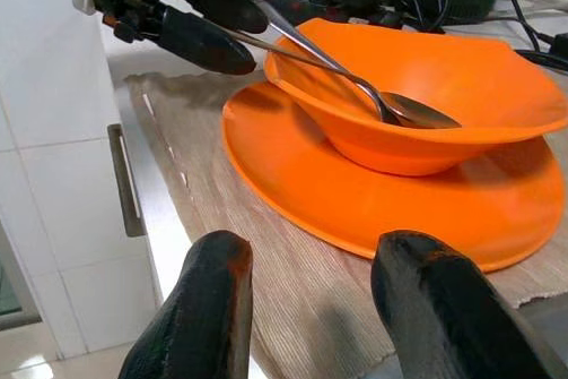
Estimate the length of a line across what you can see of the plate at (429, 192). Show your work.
Actual size ≈ 19.1 cm
Edge pixels: (227, 152), (560, 219)
Apparent size = √((560 - 227)² + (219 - 152)²) = 340 px
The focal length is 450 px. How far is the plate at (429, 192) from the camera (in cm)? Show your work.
Distance = focal length · actual size / apparent size = 450 · 19.1 / 340 = 25.3 cm
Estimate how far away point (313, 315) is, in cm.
18.5
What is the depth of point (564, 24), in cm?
53.6
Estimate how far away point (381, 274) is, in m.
0.099
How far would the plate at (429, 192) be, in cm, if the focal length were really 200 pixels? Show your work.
Distance = focal length · actual size / apparent size = 200 · 19.1 / 340 = 11.2 cm
